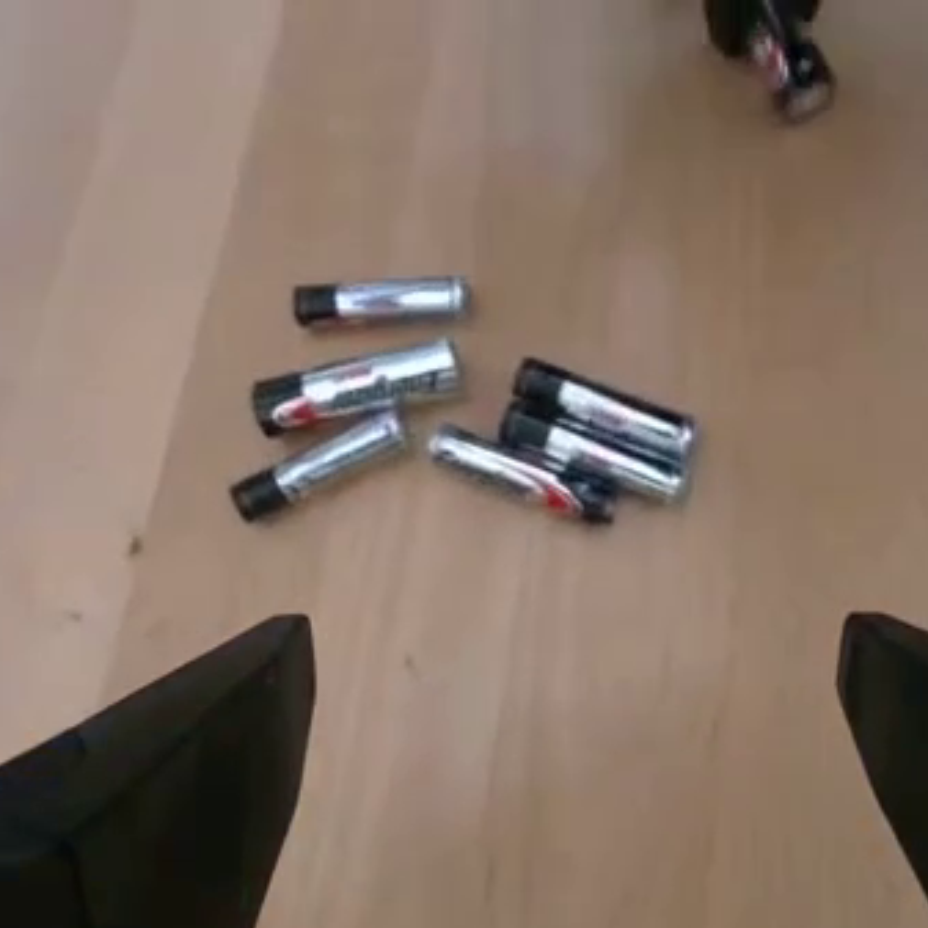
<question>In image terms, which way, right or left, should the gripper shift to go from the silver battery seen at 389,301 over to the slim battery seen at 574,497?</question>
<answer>Right.</answer>
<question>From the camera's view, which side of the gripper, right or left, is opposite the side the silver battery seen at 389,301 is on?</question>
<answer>Right.</answer>
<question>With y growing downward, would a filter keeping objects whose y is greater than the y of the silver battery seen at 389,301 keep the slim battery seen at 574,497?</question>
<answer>Yes.</answer>
